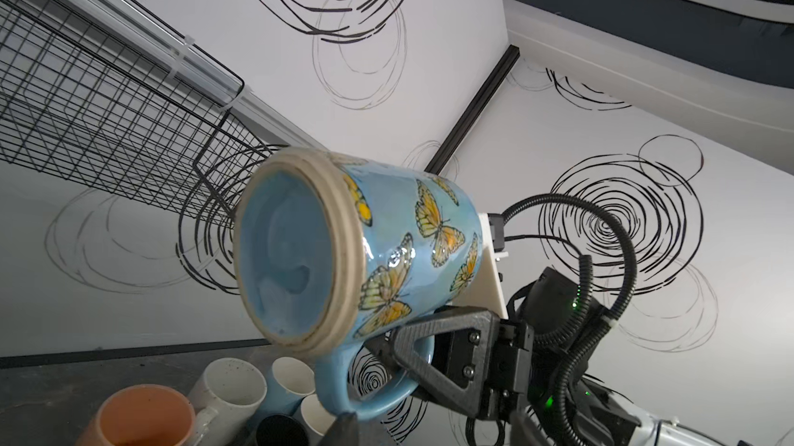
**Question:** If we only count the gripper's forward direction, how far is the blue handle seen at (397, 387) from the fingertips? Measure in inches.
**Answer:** 2.9

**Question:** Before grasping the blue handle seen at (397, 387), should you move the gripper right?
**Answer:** Nope

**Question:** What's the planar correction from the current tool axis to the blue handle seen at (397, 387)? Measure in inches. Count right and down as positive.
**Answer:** (-0.8, 2.7)

